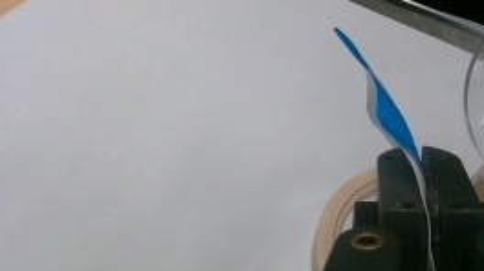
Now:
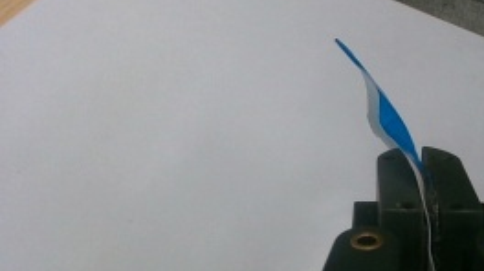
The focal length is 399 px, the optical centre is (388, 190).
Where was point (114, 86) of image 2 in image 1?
[105, 80]
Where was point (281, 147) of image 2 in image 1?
[266, 143]
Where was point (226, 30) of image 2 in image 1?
[218, 33]
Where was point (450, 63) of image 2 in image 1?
[432, 72]
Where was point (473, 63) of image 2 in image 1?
[455, 73]
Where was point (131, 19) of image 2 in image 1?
[125, 19]
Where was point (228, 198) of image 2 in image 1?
[211, 188]
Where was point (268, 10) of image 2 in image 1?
[259, 17]
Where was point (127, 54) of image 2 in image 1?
[119, 51]
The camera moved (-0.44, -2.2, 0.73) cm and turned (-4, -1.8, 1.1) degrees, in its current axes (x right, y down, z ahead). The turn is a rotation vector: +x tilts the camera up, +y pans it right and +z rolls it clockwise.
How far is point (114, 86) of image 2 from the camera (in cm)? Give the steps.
In image 1: (105, 80)
Lens distortion: small
With the camera's turn undone = (105, 80) rotated by (4, 1.8, -1.1) degrees = (115, 58)
Disparity in y = 58 - 86 = -28 px
Pixels from centre = 58 - 190 = -132 px
Depth = (focal length * move down - pixels from centre * move ahead) / disparity = (399 * (-2.2) - (-132) * 0.73) / (-28) = (-877.8 - (-96.36)) / (-28) = -781.44 / (-28) = 27.9 cm
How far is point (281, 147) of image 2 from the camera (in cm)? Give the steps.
In image 1: (266, 143)
Lens distortion: small
With the camera's turn undone = (266, 143) rotated by (4, 1.8, -1.1) degrees = (277, 117)
Disparity in y = 117 - 147 = -30 px
Pixels from centre = 117 - 190 = -73 px
Depth = (focal length * move down - pixels from centre * move ahead) / disparity = (399 * (-2.2) - (-73) * 0.73) / (-30) = (-877.8 - (-53.29)) / (-30) = -824.51 / (-30) = 27.5 cm
